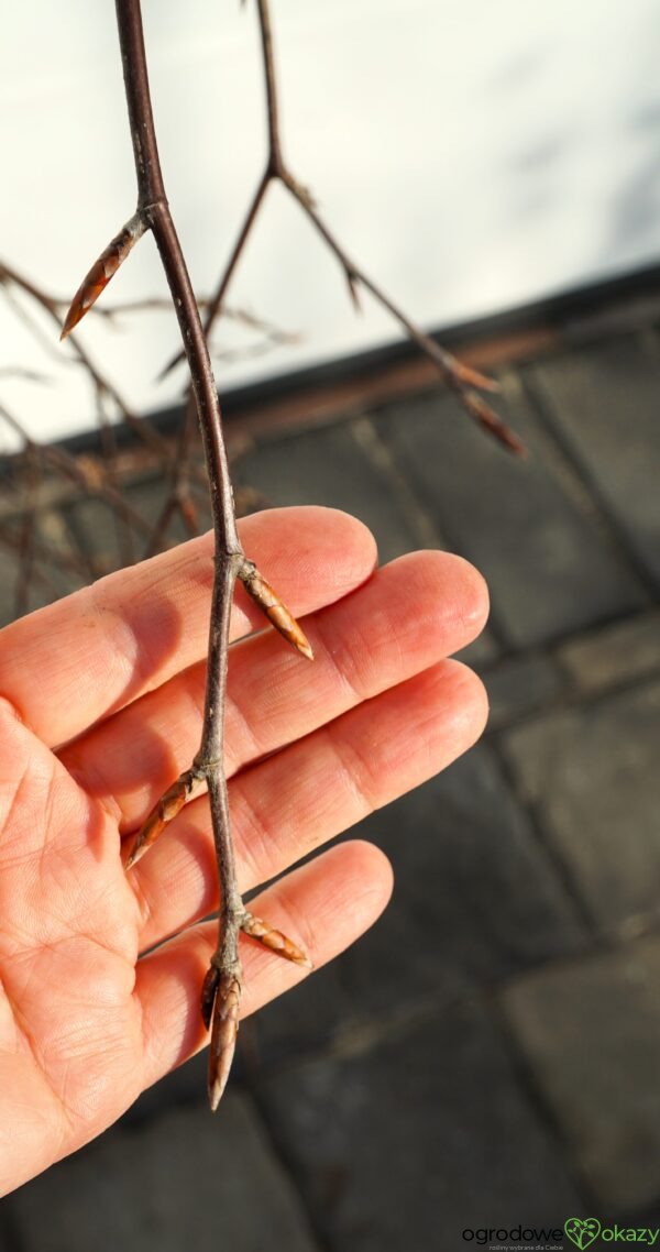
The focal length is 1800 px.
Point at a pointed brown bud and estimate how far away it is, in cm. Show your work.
Position in the image: (223, 1034)
Edges: (213, 1112), (231, 974)
Size in the image = √((231 - 213)² + (1112 - 974)²) = 139 px
Actual size ≈ 2.3 cm
Depth = focal length · actual size / size in the image = 1800 · 2.3 / 139 = 29.8 cm
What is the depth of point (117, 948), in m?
0.349
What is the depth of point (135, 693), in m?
0.356
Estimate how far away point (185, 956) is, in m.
0.357
